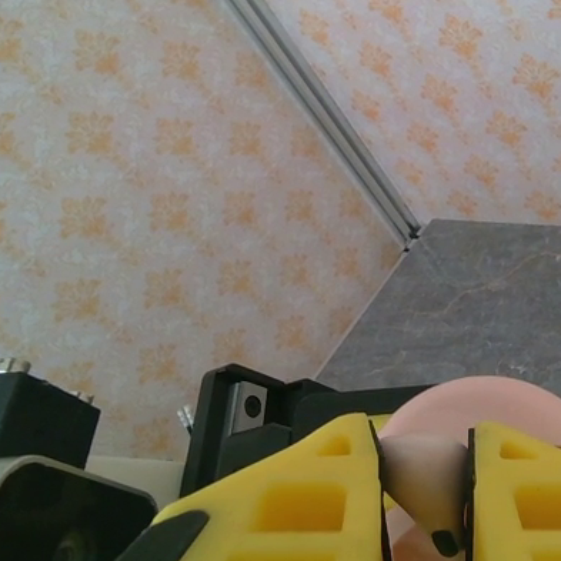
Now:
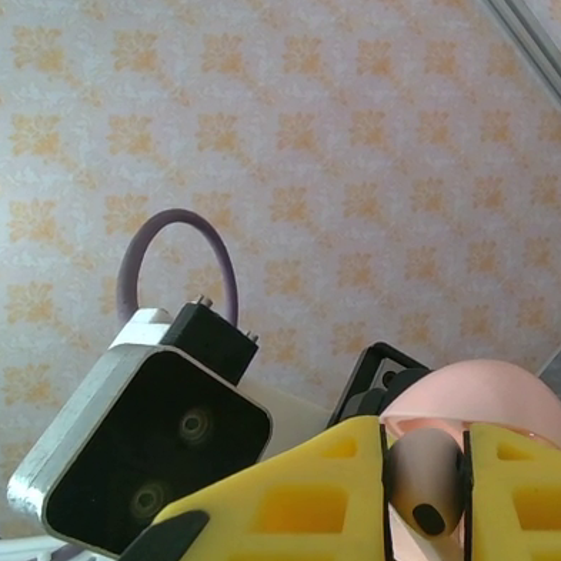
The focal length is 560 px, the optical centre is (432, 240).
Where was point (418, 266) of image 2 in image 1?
[161, 291]
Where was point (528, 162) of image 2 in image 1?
[282, 177]
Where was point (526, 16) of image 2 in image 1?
[275, 27]
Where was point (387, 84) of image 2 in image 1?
[115, 85]
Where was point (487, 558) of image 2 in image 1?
on the gripper
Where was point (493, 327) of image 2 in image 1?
[250, 352]
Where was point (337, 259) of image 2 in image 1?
[53, 288]
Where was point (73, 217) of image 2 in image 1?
out of view
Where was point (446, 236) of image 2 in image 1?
[193, 256]
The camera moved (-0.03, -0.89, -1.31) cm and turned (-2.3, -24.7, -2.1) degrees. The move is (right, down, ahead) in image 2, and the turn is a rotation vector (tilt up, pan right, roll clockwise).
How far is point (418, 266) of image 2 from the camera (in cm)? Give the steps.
Match in image 1: (161, 291)
Lens distortion: small
Corrected for the turn = (161, 291) rotated by (2.3, 24.7, 2.1) degrees = (420, 259)
Disparity in y = 259 - 266 = -7 px, too small to triangulate
Depth ≈ 79.0 cm
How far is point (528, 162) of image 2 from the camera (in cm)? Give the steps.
Match in image 1: (282, 177)
Lens distortion: small
Corrected for the turn = (282, 177) rotated by (2.3, 24.7, 2.1) degrees = (530, 154)
Disparity in y = 154 - 162 = -8 px, too small to triangulate
Depth ≈ 83.1 cm
